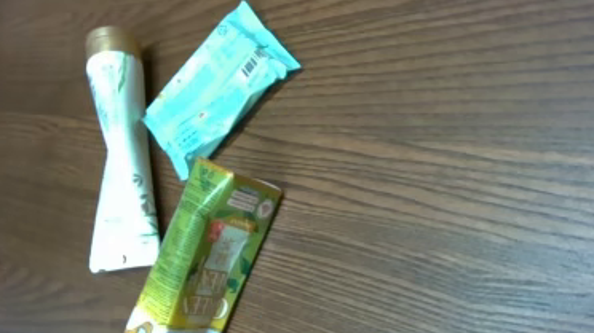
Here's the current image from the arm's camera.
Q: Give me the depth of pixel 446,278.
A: approx. 11.9 inches
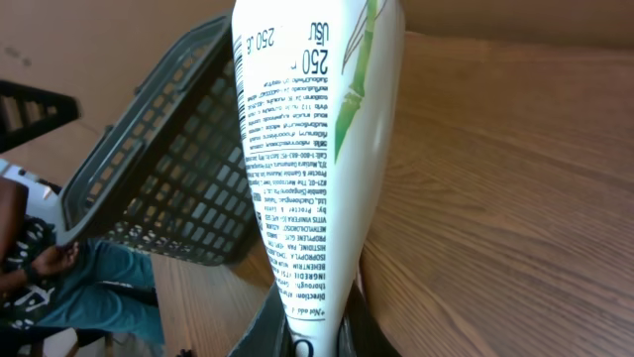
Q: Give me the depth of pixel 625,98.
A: approx. 14.2 inches
